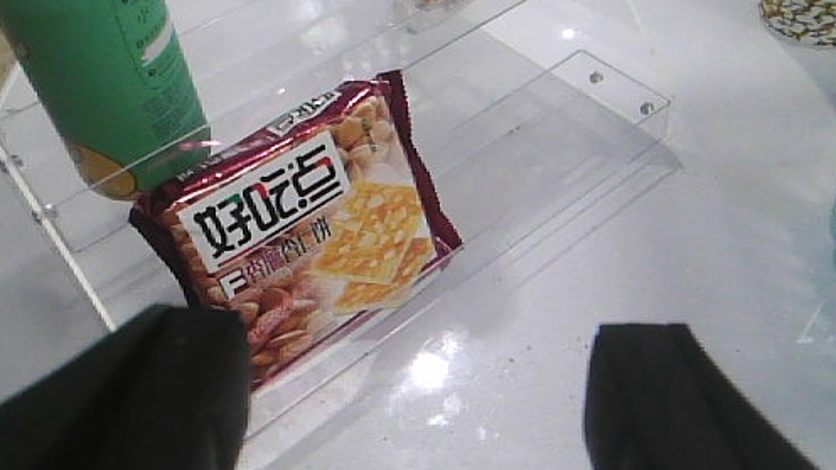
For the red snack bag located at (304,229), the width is 13.5 centimeters.
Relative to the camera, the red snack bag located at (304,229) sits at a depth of 39.5 centimeters.
